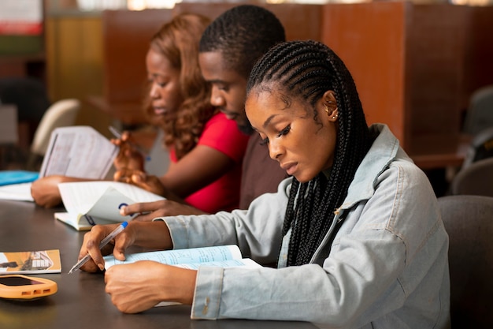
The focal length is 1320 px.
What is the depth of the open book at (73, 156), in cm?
332.1
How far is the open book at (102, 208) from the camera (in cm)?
288.8
